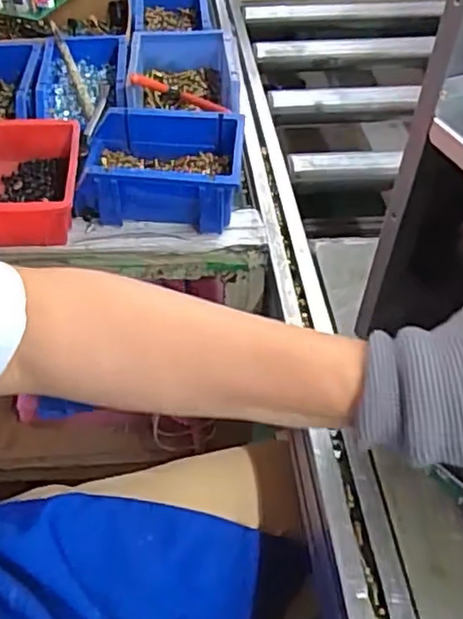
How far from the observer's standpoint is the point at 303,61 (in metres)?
0.938

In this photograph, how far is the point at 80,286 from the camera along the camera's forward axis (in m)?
0.345

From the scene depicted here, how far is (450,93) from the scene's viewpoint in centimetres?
35.7

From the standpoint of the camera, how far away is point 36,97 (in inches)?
24.57

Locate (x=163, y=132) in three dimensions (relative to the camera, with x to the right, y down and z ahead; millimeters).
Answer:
(-69, -180, 600)

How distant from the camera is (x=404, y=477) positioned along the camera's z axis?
47.6 cm

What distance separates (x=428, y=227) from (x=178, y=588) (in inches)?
12.98

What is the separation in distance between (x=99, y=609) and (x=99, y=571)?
24mm

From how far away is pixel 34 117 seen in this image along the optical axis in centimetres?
62.7

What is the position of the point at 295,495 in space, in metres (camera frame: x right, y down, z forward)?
(0.051, 0.152, 0.592)

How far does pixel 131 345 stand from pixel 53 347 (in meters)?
0.047

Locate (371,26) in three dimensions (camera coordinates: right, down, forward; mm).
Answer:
(253, -503, 1051)

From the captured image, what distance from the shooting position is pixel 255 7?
101.6 centimetres

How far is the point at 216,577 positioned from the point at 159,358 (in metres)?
0.285

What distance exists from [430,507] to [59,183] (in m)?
0.419

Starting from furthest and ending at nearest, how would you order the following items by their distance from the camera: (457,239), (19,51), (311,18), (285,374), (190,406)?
(311,18), (19,51), (457,239), (190,406), (285,374)

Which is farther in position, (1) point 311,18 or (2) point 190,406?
(1) point 311,18

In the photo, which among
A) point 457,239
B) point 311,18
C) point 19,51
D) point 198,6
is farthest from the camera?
point 311,18

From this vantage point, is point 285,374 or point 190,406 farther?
point 190,406

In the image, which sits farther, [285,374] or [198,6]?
[198,6]

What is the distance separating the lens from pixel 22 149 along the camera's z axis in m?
0.619

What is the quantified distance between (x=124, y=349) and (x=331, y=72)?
786 millimetres

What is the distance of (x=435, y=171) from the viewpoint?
1.360 ft
